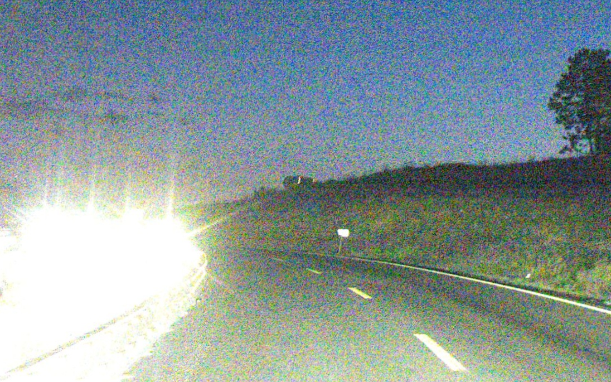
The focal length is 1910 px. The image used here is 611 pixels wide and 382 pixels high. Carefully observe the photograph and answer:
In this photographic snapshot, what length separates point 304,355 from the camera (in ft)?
72.5

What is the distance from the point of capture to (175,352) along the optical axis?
22102mm

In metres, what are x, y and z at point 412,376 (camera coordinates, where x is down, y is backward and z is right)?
(1.86, -19.29, 1.09)

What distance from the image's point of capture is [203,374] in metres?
19.3

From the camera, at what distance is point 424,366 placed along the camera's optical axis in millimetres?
20736

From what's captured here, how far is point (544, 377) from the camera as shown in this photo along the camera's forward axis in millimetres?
19359

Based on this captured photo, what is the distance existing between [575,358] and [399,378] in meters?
3.83

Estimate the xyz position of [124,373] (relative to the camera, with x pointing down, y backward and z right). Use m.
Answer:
(1.63, -17.20, -1.63)

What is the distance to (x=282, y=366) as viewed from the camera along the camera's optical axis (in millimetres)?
20479

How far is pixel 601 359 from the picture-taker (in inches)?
870

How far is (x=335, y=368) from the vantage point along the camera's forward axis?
20.2m

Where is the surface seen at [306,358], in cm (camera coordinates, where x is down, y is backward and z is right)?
(186, -2141, 1)

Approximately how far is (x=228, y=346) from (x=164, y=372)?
4.17m

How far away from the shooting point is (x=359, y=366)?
2056 centimetres
